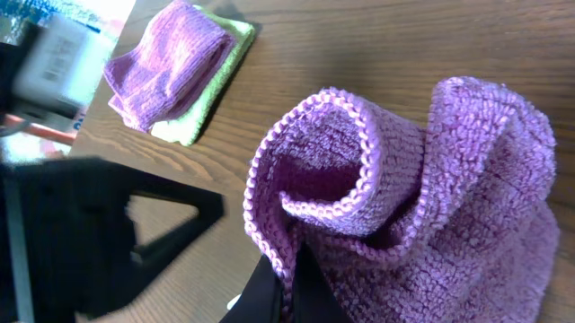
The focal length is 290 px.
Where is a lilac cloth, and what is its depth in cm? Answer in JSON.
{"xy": [158, 76], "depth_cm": 33.4}
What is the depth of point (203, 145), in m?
0.345
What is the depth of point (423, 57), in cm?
21.7
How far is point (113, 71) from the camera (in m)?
0.355
